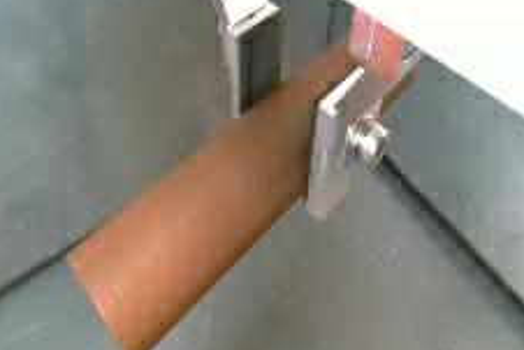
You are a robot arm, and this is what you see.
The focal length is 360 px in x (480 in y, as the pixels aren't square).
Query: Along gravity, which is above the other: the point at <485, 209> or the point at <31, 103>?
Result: The point at <31, 103> is higher.
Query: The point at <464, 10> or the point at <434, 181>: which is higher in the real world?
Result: It's the point at <464, 10>.
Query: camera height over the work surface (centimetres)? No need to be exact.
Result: It's 22 centimeters up.
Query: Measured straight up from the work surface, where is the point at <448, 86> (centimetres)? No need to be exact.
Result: Its height is 5 centimeters.
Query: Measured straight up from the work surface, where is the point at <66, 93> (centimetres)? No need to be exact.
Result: It's 6 centimeters up.
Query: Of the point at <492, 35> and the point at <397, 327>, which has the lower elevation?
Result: The point at <397, 327> is lower.
